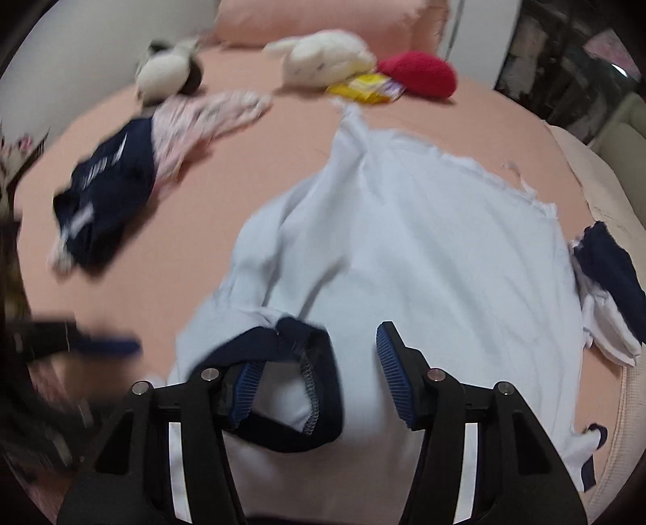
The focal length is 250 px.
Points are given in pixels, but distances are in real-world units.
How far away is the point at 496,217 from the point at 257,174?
0.890ft

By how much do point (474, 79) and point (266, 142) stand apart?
198.5 centimetres

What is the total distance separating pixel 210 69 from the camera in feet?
1.656

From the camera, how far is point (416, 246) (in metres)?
0.187

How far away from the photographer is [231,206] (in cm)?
22.2

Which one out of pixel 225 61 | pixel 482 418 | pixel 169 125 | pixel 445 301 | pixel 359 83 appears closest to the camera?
pixel 482 418

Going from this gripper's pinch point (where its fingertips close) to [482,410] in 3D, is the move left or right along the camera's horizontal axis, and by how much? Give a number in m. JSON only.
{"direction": "right", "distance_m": 0.055}

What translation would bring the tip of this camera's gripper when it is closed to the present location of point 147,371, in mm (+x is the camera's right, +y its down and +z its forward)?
(-124, 41, 9)

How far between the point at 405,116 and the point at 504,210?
247 mm

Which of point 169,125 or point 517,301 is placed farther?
point 169,125

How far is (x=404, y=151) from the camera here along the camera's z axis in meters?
0.274

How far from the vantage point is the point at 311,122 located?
1.038ft

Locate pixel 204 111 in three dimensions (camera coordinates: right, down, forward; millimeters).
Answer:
(-143, -194, 248)

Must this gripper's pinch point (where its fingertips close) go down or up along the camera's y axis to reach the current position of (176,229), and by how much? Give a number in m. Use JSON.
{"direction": "up", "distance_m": 0.070}

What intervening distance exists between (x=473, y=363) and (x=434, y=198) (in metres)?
0.162

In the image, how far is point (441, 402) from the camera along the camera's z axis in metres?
0.063

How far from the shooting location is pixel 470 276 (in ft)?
0.578

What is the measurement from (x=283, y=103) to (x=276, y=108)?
0.028m

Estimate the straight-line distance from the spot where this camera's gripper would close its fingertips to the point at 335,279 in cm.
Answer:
4.9

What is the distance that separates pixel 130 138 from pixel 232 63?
56.1cm

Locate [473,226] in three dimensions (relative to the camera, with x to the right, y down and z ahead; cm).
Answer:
(15.7, -3.9, 21.5)

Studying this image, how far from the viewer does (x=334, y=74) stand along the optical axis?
0.359 meters

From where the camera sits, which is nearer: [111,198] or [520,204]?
[111,198]

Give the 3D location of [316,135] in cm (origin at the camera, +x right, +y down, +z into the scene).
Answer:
(-0.2, -17.0, 29.8)

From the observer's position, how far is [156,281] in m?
0.176

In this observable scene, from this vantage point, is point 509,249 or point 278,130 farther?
point 278,130

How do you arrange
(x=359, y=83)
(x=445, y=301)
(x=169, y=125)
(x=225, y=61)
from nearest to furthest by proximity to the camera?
(x=445, y=301)
(x=169, y=125)
(x=359, y=83)
(x=225, y=61)
